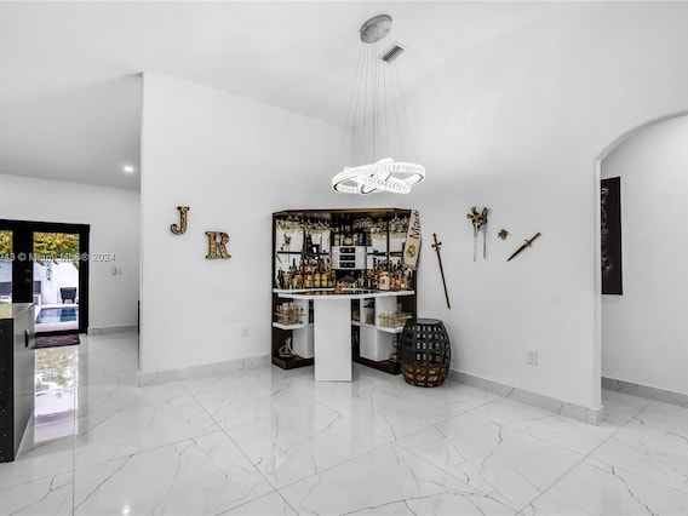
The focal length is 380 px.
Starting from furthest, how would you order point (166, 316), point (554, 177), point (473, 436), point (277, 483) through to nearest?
point (166, 316)
point (554, 177)
point (473, 436)
point (277, 483)

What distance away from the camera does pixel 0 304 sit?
2.96 meters

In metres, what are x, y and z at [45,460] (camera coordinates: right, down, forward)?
(-1.83, 1.24, 2.33)

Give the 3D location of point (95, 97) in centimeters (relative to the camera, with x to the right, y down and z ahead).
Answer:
(-279, -180, 426)

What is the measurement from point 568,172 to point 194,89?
377cm

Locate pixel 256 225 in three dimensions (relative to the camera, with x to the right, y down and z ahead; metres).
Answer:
(-1.05, -0.38, 4.53)

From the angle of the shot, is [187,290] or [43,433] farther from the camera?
[187,290]

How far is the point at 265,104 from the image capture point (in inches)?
182

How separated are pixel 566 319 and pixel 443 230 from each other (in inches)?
57.2

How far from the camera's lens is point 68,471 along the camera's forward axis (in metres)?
2.20

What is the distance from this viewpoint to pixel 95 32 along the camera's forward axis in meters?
3.17

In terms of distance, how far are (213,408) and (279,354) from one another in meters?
1.44

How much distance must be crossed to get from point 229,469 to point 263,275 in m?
2.58

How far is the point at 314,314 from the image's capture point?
4242 mm

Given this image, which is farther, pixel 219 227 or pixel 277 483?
pixel 219 227

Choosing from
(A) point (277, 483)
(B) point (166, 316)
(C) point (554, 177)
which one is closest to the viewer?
(A) point (277, 483)

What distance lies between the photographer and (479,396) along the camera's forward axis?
3.44 meters

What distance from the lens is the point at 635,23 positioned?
265 cm

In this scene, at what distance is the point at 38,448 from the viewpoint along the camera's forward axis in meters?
2.48

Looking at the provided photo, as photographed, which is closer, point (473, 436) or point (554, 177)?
point (473, 436)

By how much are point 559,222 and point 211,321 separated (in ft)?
11.7

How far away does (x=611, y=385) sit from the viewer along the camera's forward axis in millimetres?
3627

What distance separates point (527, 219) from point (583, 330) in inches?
39.4
